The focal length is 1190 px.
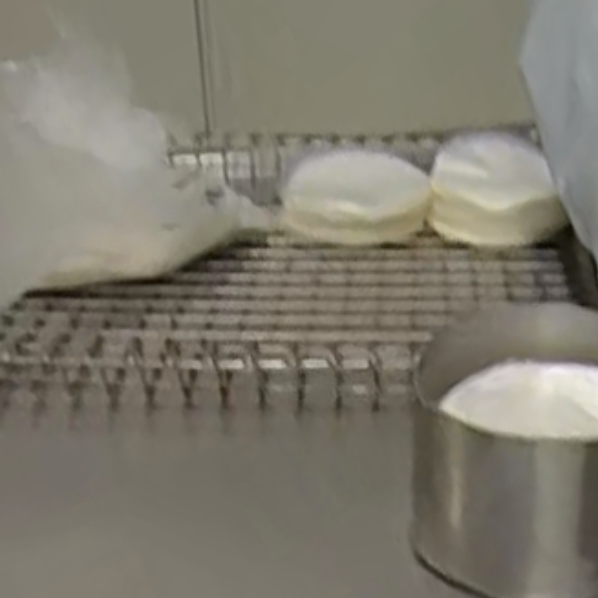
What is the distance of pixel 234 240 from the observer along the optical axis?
3.287 ft

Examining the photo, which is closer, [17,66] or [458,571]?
[458,571]

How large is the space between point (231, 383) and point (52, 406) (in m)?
0.12

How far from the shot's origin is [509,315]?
0.68 m

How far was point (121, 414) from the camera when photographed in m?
0.81

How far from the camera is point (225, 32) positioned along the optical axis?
3.507 feet

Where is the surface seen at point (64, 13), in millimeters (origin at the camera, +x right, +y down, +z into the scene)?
(-165, -201, 866)

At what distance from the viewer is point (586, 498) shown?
0.59 metres

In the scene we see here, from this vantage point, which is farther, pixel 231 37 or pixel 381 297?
pixel 231 37

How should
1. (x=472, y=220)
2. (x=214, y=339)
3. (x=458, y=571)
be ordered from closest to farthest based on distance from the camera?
(x=458, y=571) < (x=214, y=339) < (x=472, y=220)

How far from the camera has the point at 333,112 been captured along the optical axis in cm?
134.1

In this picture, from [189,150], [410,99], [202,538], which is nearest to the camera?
[202,538]

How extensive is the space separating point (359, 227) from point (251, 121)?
0.29 meters

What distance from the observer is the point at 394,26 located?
126.1 cm

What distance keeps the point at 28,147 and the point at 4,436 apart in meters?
0.19

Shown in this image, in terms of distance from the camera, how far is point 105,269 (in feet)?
2.94

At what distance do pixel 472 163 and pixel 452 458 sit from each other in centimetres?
50.1

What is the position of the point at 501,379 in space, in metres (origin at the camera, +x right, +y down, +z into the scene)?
(0.116, 0.046, 0.677)

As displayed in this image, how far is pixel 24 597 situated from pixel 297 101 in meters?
0.72

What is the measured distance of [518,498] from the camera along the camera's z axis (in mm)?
604

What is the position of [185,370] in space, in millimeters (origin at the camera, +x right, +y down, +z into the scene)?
(-77, 49, 822)

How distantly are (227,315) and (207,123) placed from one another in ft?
1.11
